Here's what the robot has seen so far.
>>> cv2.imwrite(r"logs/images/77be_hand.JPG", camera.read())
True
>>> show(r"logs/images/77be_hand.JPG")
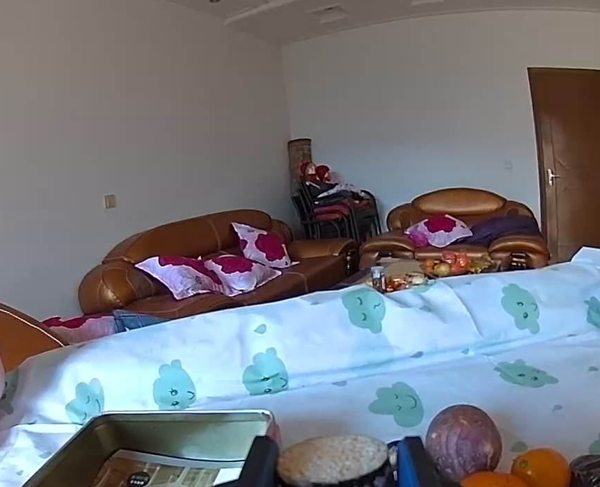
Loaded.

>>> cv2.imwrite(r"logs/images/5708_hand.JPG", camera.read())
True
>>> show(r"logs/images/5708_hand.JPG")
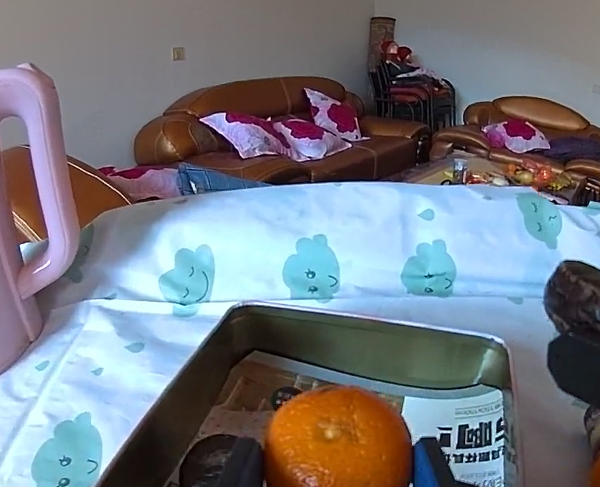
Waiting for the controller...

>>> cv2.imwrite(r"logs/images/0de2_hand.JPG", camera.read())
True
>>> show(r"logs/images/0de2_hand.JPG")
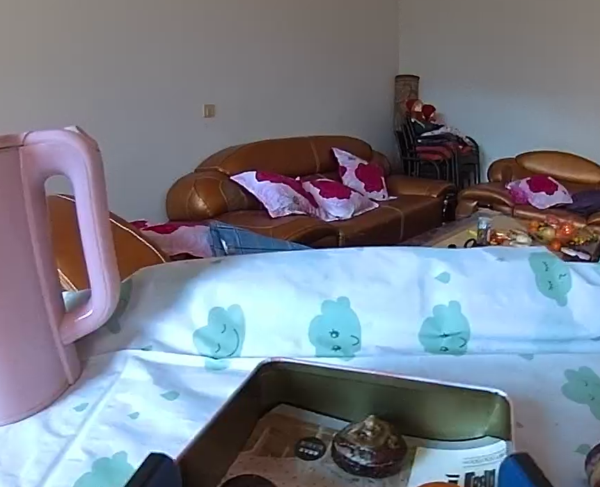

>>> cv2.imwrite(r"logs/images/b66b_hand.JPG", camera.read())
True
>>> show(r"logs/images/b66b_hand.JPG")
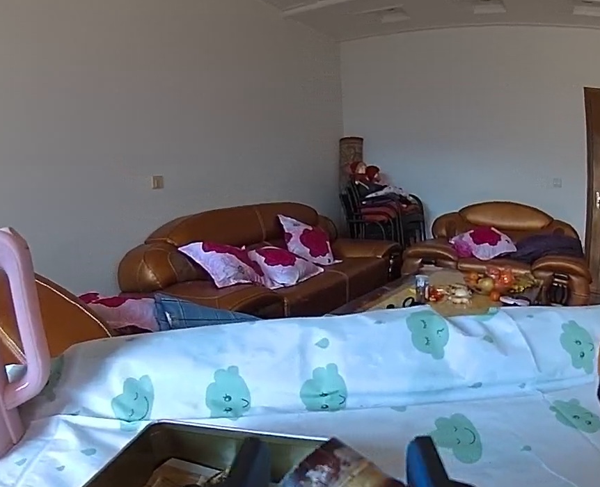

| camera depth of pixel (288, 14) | 12.5 ft |
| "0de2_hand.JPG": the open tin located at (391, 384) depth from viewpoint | 0.7 ft |
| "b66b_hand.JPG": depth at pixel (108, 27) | 7.6 ft |
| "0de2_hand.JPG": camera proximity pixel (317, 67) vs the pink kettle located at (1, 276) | The pink kettle located at (1, 276) |
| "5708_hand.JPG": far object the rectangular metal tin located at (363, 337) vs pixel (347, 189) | Pixel (347, 189) |
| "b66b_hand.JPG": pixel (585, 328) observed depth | 1.3 ft |
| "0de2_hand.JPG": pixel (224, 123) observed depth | 9.0 ft |
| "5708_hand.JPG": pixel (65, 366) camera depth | 0.8 ft |
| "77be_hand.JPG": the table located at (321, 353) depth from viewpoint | 1.3 ft |
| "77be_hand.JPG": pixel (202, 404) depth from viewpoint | 1.2 ft |
